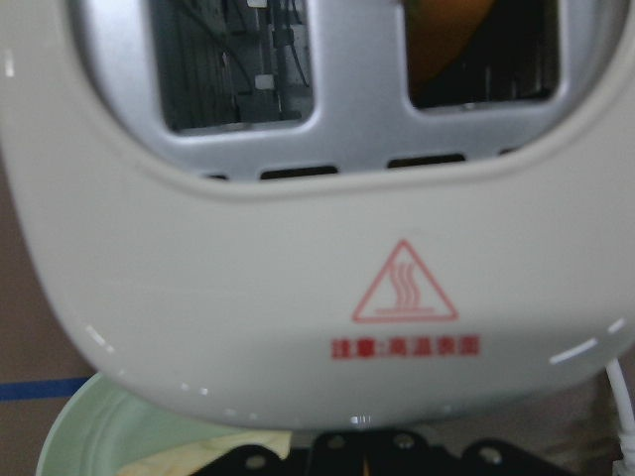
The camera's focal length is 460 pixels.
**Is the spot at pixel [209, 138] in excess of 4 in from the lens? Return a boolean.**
false

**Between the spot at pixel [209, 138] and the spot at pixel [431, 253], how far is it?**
1.7 in

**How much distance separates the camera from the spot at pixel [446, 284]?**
3.1 in

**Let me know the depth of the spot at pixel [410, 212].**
3.1 in

